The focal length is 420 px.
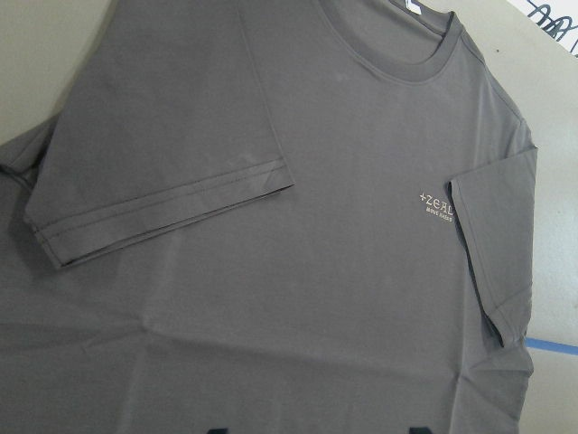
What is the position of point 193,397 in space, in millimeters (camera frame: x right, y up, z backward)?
(-60, -111, -263)

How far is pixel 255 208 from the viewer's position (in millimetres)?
300

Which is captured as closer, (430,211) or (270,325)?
(270,325)

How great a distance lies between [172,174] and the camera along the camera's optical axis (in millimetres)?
272

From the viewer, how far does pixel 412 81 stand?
1.324 feet

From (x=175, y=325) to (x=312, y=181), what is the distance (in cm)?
14.7

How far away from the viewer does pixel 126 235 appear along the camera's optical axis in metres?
0.25

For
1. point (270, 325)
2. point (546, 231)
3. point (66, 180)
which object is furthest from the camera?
point (546, 231)

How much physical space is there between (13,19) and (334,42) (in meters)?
0.23

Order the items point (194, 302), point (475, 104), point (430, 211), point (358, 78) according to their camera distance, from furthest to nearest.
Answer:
point (475, 104) > point (430, 211) > point (358, 78) > point (194, 302)

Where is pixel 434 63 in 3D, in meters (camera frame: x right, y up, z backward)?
(0.147, 0.157, -0.424)

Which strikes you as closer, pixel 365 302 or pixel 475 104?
pixel 365 302

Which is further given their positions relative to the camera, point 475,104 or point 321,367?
point 475,104

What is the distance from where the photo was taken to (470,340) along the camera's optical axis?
0.40 metres

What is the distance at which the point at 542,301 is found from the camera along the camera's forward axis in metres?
0.47

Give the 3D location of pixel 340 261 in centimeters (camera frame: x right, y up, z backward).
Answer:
(4.0, -3.4, -33.3)

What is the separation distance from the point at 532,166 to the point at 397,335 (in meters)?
0.29

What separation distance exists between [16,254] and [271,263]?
0.507 feet

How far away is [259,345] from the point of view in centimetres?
29.0

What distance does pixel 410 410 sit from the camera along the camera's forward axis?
352mm

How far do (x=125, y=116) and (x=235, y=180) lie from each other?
0.08 m

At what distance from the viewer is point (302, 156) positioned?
0.33 metres

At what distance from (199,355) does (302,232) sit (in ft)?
0.37
